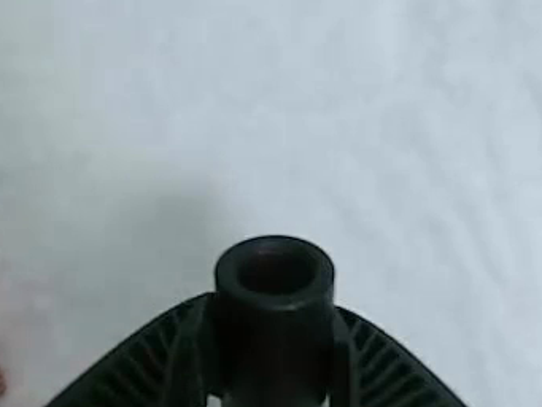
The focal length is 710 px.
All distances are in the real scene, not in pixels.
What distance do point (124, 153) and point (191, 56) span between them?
2.5 cm

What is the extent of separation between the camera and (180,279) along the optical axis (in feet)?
0.496

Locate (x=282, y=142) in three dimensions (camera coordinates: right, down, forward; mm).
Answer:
(2, -13, 147)

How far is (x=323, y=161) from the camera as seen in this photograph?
0.147 meters

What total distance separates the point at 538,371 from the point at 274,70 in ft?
0.267

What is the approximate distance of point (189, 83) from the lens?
0.149 m

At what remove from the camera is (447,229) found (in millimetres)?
144

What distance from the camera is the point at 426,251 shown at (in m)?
0.145

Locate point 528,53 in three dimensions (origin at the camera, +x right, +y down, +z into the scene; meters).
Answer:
(0.051, -0.030, 0.141)

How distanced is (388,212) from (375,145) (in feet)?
0.045

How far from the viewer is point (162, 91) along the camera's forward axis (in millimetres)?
150

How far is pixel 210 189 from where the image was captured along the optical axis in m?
0.150

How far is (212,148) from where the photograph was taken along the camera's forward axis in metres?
0.149

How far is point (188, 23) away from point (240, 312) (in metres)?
0.065

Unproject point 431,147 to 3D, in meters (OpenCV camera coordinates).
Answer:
(0.032, -0.011, 0.144)

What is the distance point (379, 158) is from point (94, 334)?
0.071m

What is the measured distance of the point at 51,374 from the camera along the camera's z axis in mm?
155

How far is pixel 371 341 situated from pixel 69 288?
0.070 meters
